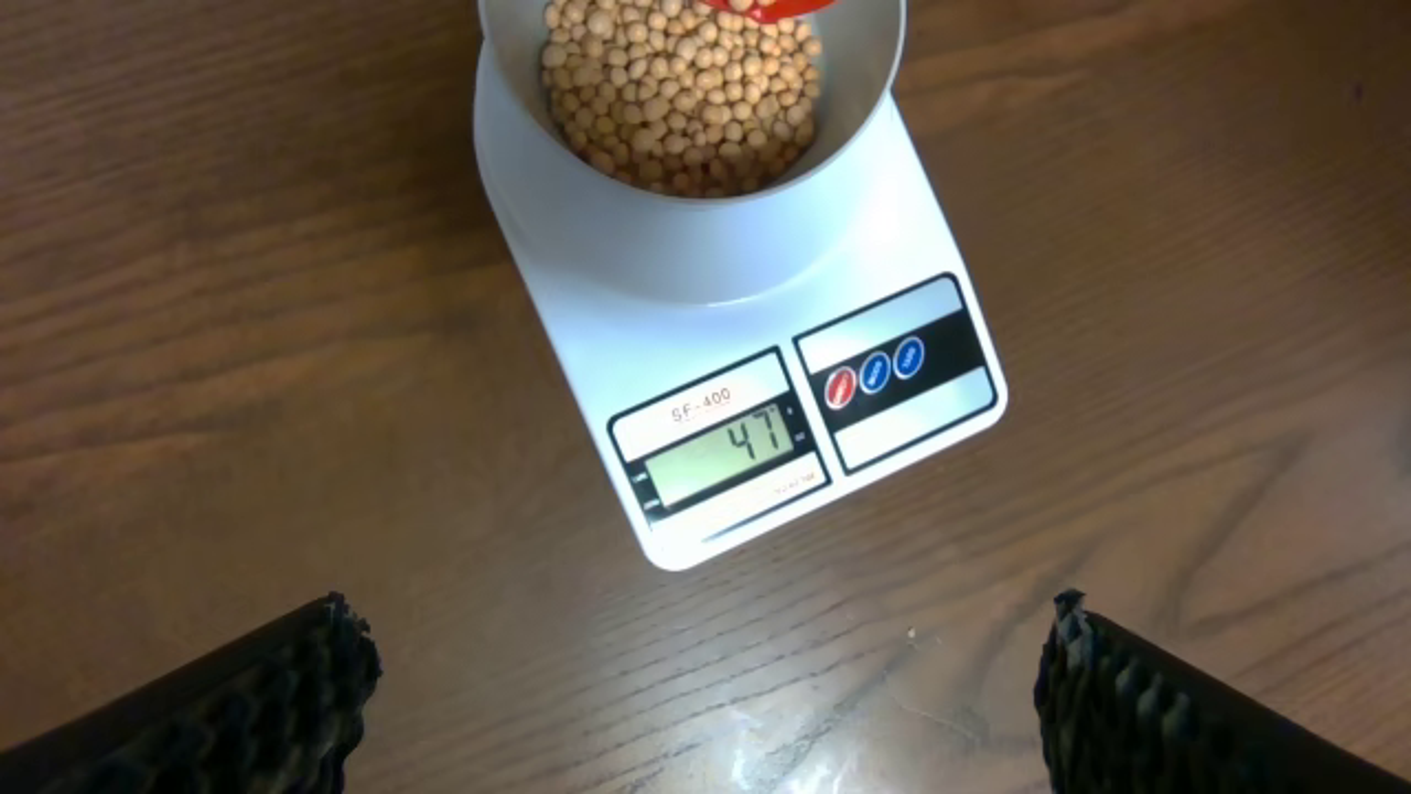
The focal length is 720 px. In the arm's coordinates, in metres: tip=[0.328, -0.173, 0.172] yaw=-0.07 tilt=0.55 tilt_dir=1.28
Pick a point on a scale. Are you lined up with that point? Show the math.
Scale: at (730, 329)
Spot straight below the gripper: (646, 530)
Gap right in the picture ≈ 0.028 m
Gap up in the picture ≈ 0.072 m
Picture right, in the arm's axes = (cos(yaw), sin(yaw)) = (cos(-0.07), sin(-0.07)) = (0.998, -0.070)
Picture up, in the arm's axes = (-sin(yaw), cos(yaw)) = (0.070, 0.998)
Move = gap right · picture right + gap up · picture up = 0.028 · (0.998, -0.070) + 0.072 · (0.070, 0.998) = (0.033, 0.070) m
New position = tip + move = (0.328, -0.173) + (0.033, 0.070) = (0.361, -0.103) m
Length of the move = √(0.033² + 0.070²) = 0.077 m
Lined up (within 0.02 m)? 0.077 ≥ 0.02, so no
